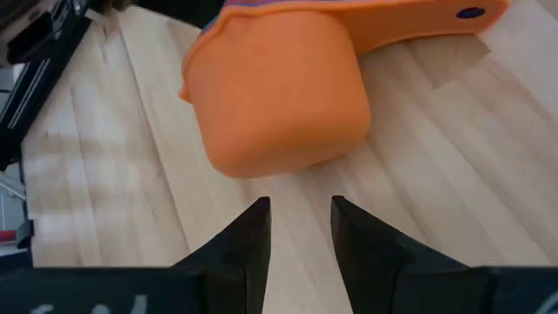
Has the point at x=81, y=178 got more than 0.8 metres of space between it and the camera?
Options: Yes | No
Answer: No
Please determine how far apart the point at x=144, y=97 and the point at x=434, y=285 are.
Options: 0.29 metres | 1.39 metres | 0.64 metres | 0.14 metres
Answer: 0.29 metres
Compute the depth of the point at x=202, y=21 in camera coordinates.
Options: 1.28 metres | 0.31 metres | 0.63 metres | 0.15 metres
Answer: 0.15 metres
How far does the point at x=434, y=285 lie from the point of view of this shot?
Options: 0.07 metres | 0.05 metres | 0.15 metres | 0.10 metres
Answer: 0.05 metres
At what distance from the camera does the point at x=454, y=164 appear?
Options: 0.07 metres | 0.13 metres
Answer: 0.13 metres
how far behind the point at x=554, y=80, depth-wise, is the point at x=144, y=97?
Options: 0.34 metres | 0.04 metres | 0.17 metres | 0.08 metres
Answer: 0.17 metres
how far away is the point at x=343, y=40 from the camera in this shot
Options: 0.05 metres | 0.12 metres
Answer: 0.12 metres
